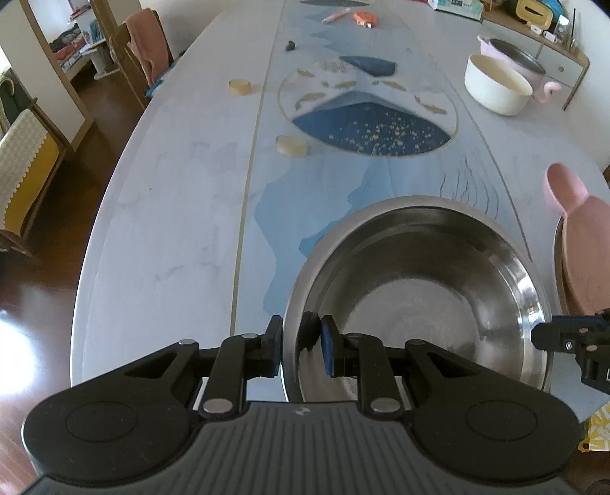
How far is the steel bowl at 419,288 from where the picture was taken?
(a) 180 millimeters
(b) 87 millimeters
(c) 42 millimeters
Answer: a
I'd like the distance from the camera to the surface at 390,121.
(a) 206 millimeters
(b) 307 millimeters
Answer: b
What is the direct line distance between the surface at 210,332 and the steel bowl at 419,288?
(a) 112 millimeters
(b) 162 millimeters
Answer: b
how far away is the surface at 535,366 from the surface at 90,221
(a) 1696 millimeters
(b) 1176 millimeters
Answer: a
depth from camera for the surface at 210,332
(a) 393 millimeters
(b) 66 millimeters
(c) 216 millimeters
(d) 119 millimeters
Answer: c
Less than 300 millimeters from the camera: is that where the surface at 535,366 is?
(a) Yes
(b) No
Answer: a
